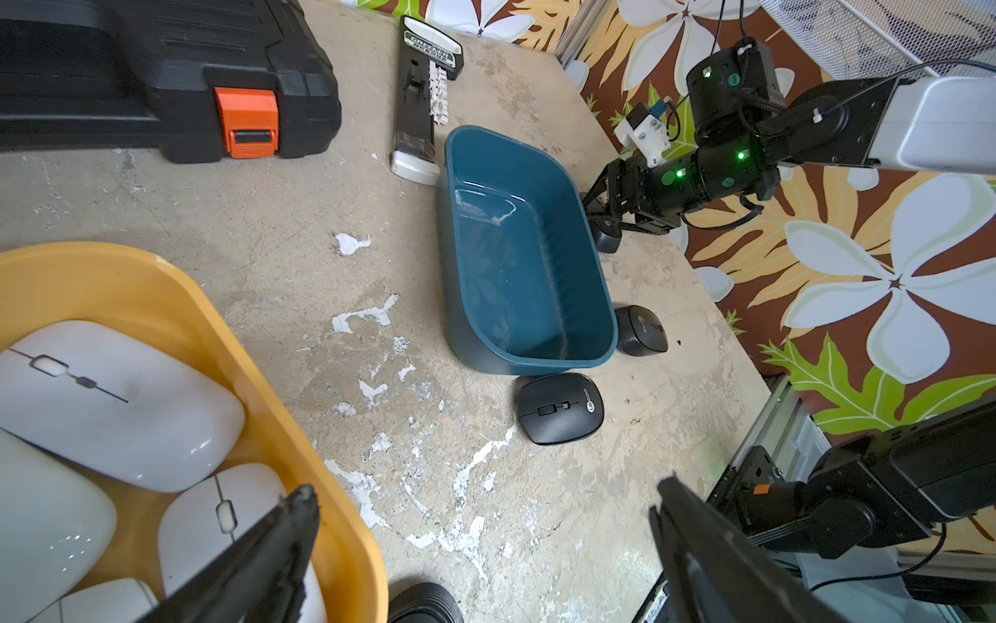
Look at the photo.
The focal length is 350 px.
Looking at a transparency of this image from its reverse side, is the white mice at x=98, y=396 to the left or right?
Right.

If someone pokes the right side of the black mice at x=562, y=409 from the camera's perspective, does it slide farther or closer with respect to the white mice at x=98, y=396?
Closer.

